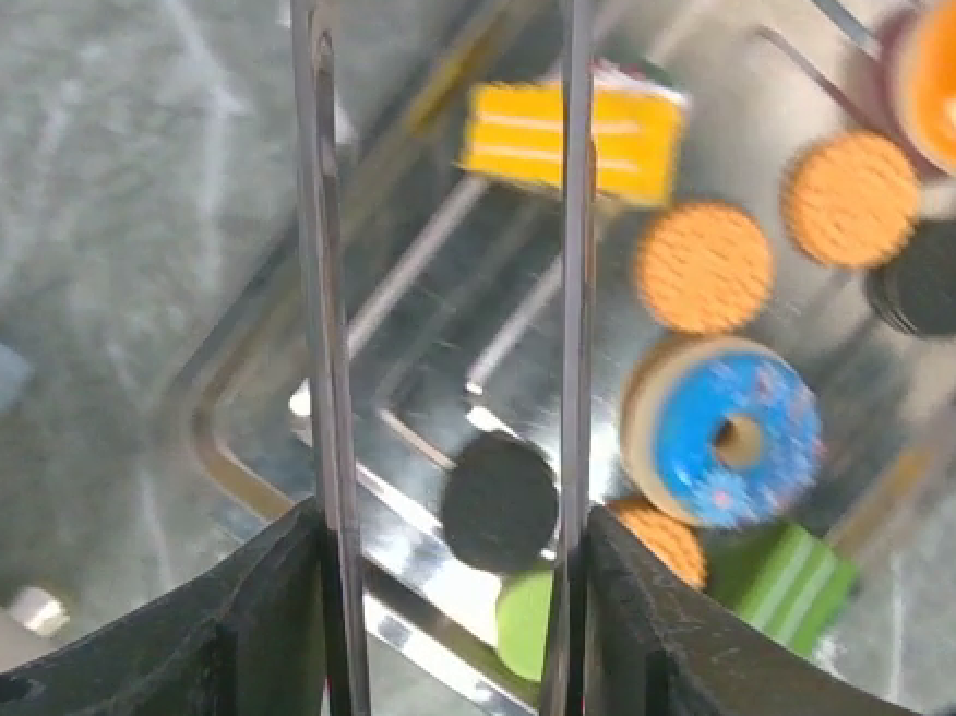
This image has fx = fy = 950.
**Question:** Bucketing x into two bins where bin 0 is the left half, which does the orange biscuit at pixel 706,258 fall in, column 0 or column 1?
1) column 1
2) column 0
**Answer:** 1

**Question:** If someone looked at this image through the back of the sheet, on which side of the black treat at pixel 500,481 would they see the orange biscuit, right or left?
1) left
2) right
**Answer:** 1

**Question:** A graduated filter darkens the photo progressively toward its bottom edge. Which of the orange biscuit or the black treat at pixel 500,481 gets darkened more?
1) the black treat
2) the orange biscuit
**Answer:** 1

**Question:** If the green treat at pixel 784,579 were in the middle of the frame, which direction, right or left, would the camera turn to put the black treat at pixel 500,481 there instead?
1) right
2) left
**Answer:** 2

